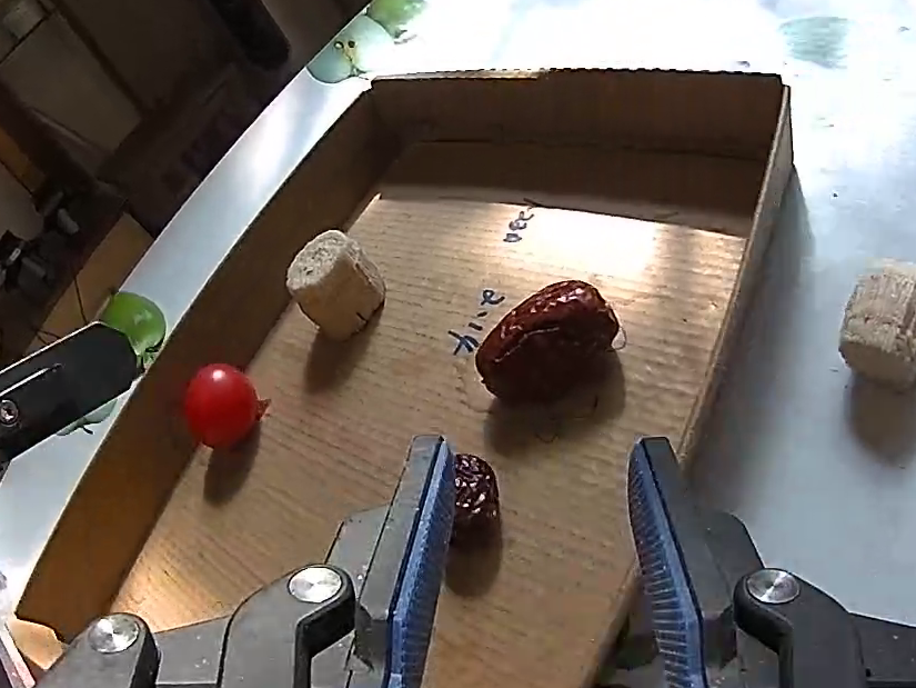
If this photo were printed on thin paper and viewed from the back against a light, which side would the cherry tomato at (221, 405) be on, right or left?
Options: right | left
right

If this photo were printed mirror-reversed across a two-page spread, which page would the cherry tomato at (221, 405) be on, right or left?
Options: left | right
right

